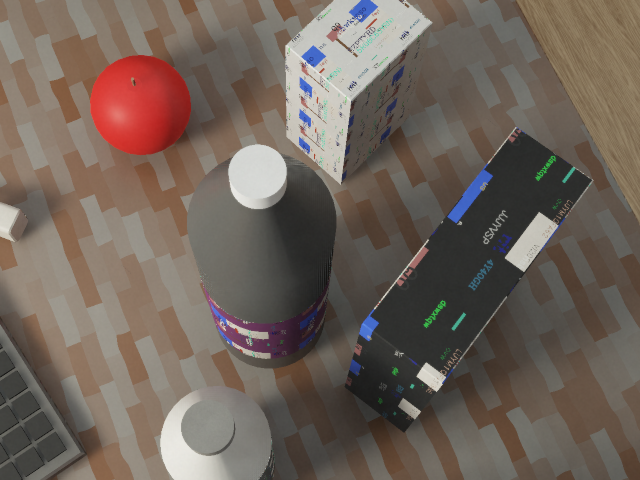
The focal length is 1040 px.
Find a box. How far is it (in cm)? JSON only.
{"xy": [353, 79], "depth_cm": 71.9}
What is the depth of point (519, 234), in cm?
62.8
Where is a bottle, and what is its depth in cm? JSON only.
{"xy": [217, 437], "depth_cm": 58.5}
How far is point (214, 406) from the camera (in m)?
0.590
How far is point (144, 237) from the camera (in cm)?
85.0
